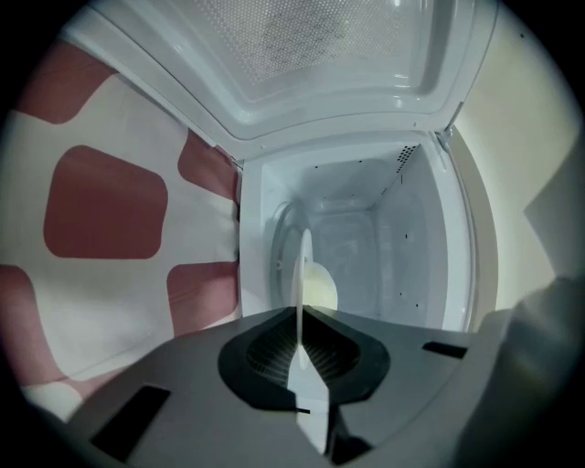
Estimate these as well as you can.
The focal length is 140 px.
Q1. Distance of the spot at pixel [208, 260] relative to the spot at pixel [218, 241] (mm)? Use a full sentence.
A1. The real-world distance between the spot at pixel [218, 241] and the spot at pixel [208, 260] is approximately 24 mm.

Q2. Compute the depth of the spot at pixel [191, 193] in camera coordinates. (in mm) Use a full sentence.
A2. The estimated depth of the spot at pixel [191, 193] from the camera is 109 mm.

Q3. is the spot at pixel [222, 286] further away than 300 mm from cam
A3. nope

Q4. Give the depth of the spot at pixel [303, 166] relative to the camera. (in mm) Use a full sentence.
A4. Measured from the camera, the spot at pixel [303, 166] is 159 mm away.

